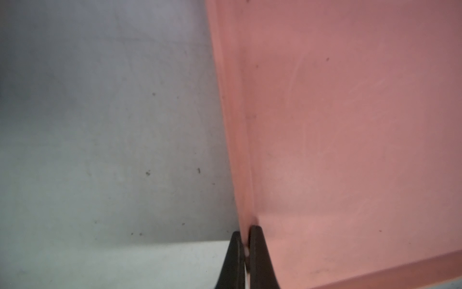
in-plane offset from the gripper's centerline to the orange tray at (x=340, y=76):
1.8 inches to the right / 3.2 inches up
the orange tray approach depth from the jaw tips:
0.5 inches
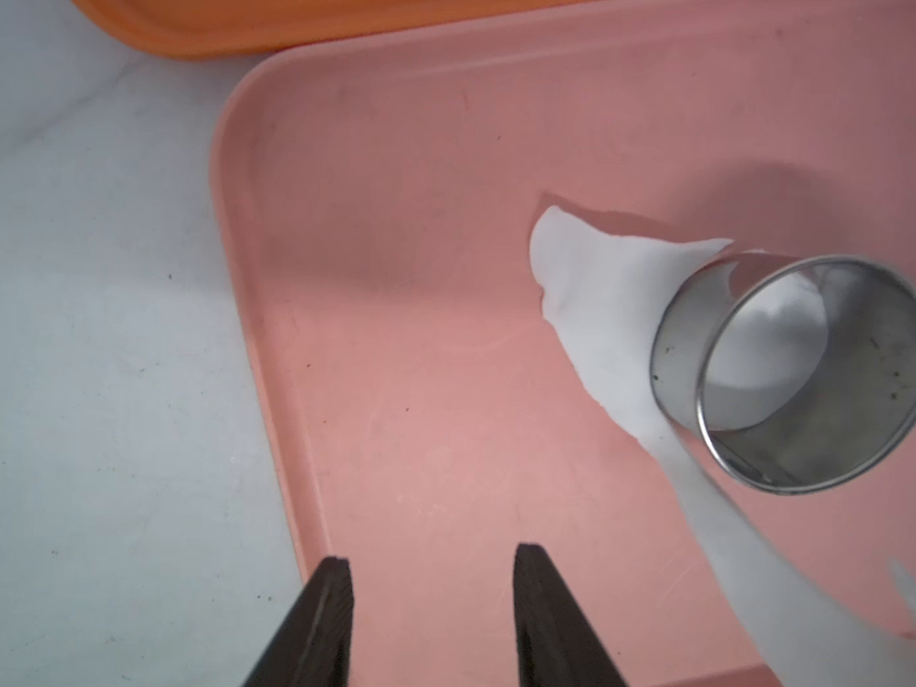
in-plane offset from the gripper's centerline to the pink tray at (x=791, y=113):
5.2 inches to the right / 3.1 inches up
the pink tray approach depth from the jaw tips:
3.9 inches
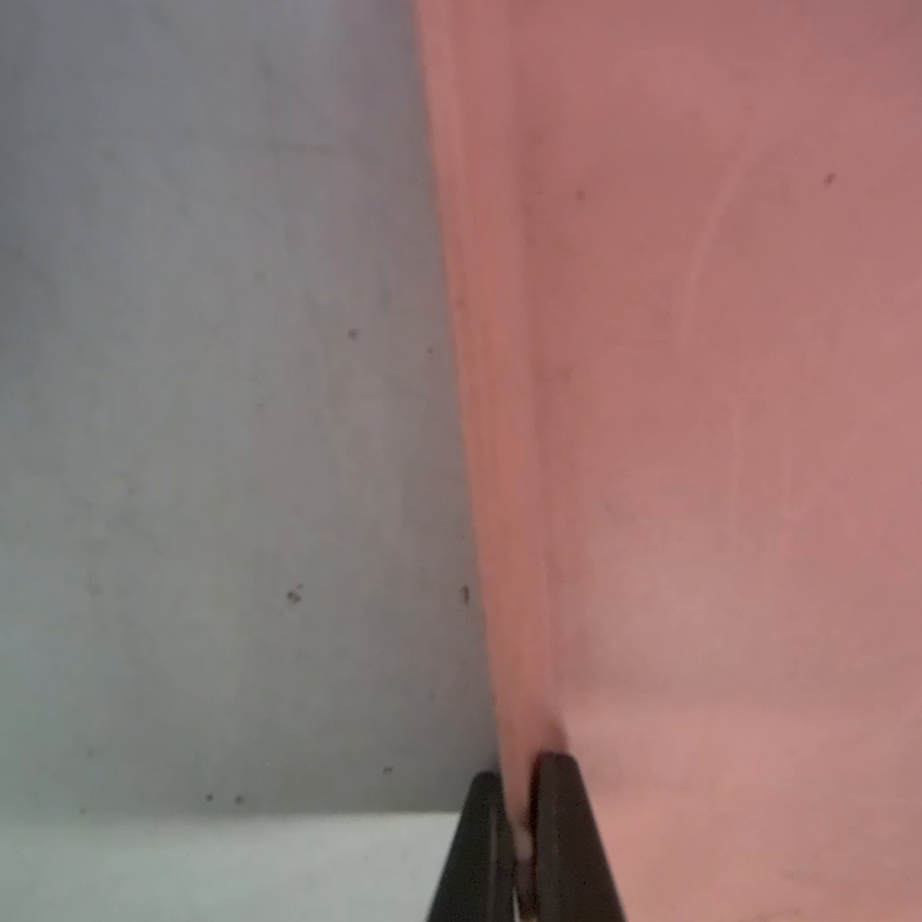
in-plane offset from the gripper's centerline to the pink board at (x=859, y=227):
1.9 inches to the right / 3.2 inches up
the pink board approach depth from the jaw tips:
0.6 inches
